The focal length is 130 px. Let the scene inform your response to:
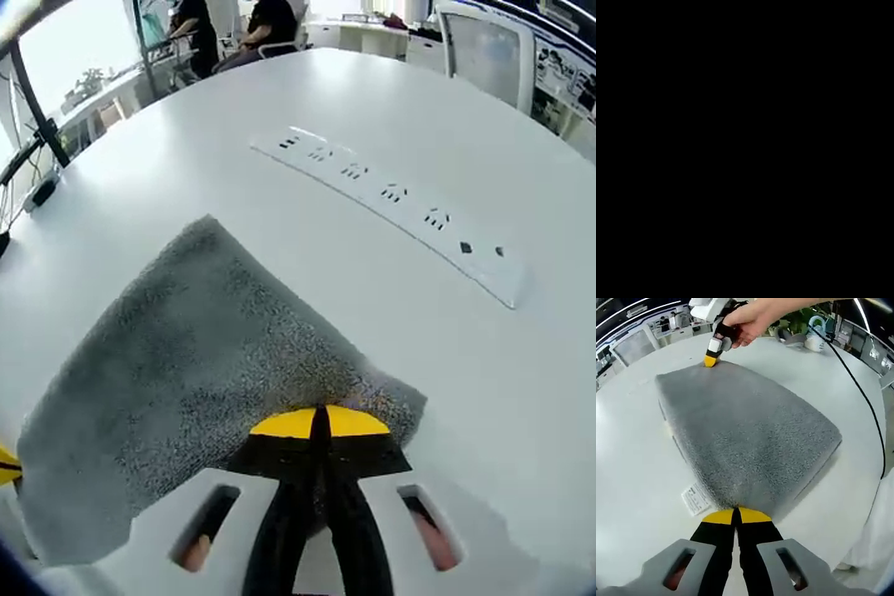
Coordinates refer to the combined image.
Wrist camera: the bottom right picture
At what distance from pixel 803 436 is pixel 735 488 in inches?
3.83

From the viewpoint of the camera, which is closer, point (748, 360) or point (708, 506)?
point (708, 506)

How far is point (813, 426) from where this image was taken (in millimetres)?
153

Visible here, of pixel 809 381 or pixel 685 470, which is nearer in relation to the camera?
pixel 685 470

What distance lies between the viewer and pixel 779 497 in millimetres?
116

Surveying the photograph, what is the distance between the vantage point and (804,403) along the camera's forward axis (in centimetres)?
17.5

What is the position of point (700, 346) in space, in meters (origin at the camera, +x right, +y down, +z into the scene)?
(-0.193, -0.446, 0.434)

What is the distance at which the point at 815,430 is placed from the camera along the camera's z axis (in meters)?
0.149

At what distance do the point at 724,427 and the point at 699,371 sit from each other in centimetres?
17.8

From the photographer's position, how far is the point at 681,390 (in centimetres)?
19.3

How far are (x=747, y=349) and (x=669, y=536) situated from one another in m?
0.531

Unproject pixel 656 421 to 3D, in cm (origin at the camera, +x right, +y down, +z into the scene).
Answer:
(-15.5, -4.6, 19.0)

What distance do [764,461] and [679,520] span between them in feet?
0.373

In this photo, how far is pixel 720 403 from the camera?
175 mm

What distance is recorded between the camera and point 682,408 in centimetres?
17.0

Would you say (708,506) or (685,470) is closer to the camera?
(708,506)

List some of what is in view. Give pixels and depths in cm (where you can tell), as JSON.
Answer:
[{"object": "grey towel", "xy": [747, 431], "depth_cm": 15.1}, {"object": "black cable", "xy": [861, 390]}, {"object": "white care label", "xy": [695, 498], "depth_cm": 12.9}, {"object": "white round table", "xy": [616, 453]}]

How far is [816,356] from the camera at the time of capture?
1.362 ft
